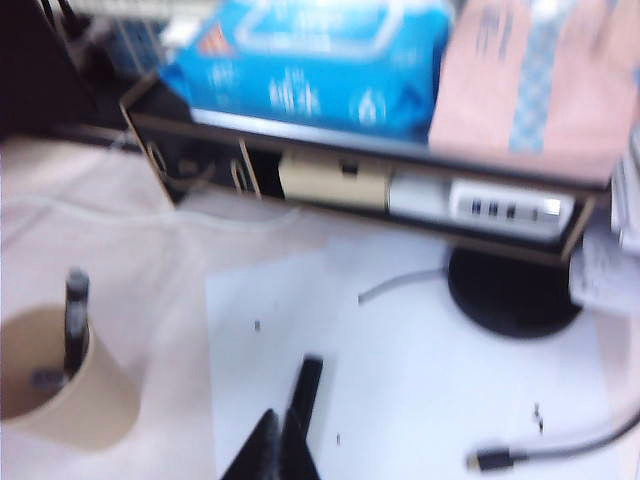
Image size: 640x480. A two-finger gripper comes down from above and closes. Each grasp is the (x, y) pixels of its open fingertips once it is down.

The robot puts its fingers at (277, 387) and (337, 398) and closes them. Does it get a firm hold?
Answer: Yes

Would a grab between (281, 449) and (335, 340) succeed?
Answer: Yes

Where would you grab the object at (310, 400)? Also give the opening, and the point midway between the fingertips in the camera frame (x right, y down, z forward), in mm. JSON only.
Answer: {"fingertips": [[282, 386], [333, 396]], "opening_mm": 37, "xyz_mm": [-13, 106, 317]}

